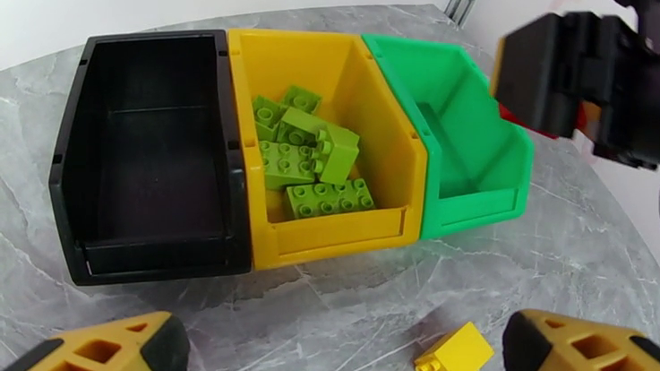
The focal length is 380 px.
<question>Should the end effector go left or right so it's aligned with the yellow brick at column 455, row 356?</question>
<answer>right</answer>
<question>Still short of the black bin at column 152, row 257 after the jaws advance 0.2 m straight ahead? True or false?</question>
<answer>false</answer>
<question>hand lined up w/ the yellow bin at column 340, row 239 to within 0.05 m? True or false?</question>
<answer>false</answer>
<question>Compute the lateral displacement of the black bin at column 152, row 257 from the center of the fingertips. Round it.</question>
<answer>left by 0.12 m</answer>
<question>Tell me how far the end effector's fingertips are from the green bin at column 475, row 203. Round it.</question>
<answer>0.22 m</answer>
<question>What distance along the pointing axis separates the jaws from the yellow brick at column 455, row 356? Round it.</question>
<answer>0.07 m</answer>
<question>The yellow bin at column 340, row 239 — how far ahead of the fingertips along the approach axis? Round it.</question>
<answer>0.13 m</answer>
